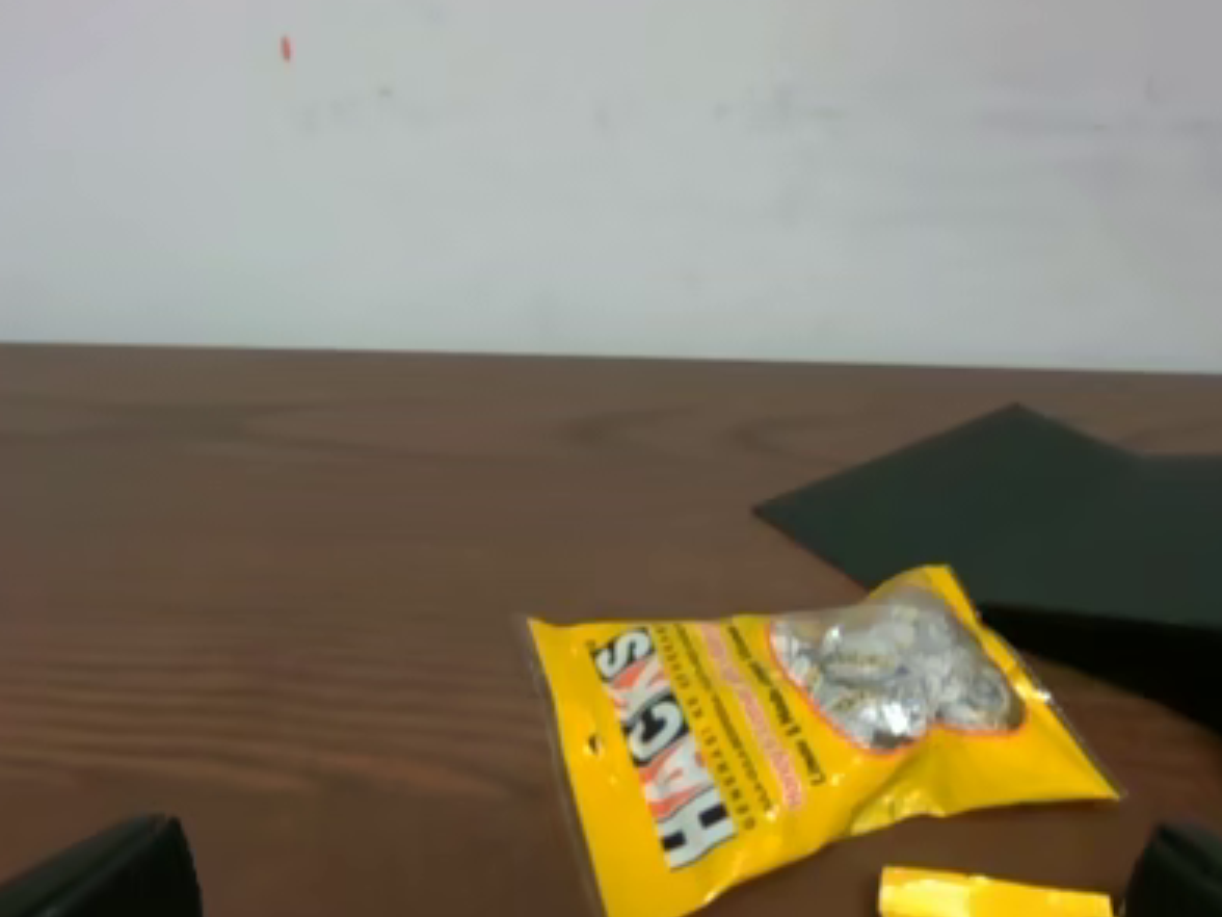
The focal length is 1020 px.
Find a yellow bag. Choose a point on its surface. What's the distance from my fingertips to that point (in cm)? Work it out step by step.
Where the fingertips would meet: at (644, 871), depth ≈ 9.5 cm
Yellow bag: at (802, 715), depth ≈ 30.5 cm
Ahead = object depth - fingertip depth = 30.5 - 9.5 = 21.0 cm
Right of the fingertips ≈ 4.6 cm
Down from the fingertips ≈ 2.7 cm
Straight-line distance = sqrt(ahead^2 + right^2 + down^2) = sqrt(21.0^2 + 4.6^2 + 2.7^2) = 21.7 cm
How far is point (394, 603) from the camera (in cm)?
40.3
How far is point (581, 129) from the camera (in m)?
0.569
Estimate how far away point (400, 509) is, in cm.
46.4
